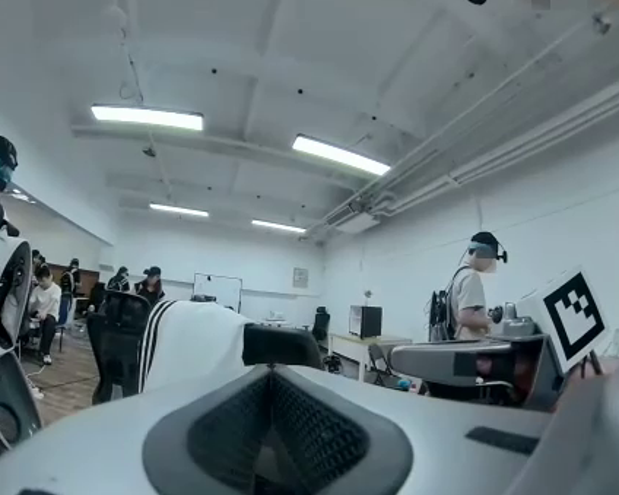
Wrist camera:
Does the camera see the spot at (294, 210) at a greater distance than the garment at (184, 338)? yes
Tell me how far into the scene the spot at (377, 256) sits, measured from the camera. 474cm
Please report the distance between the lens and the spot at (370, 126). 312cm
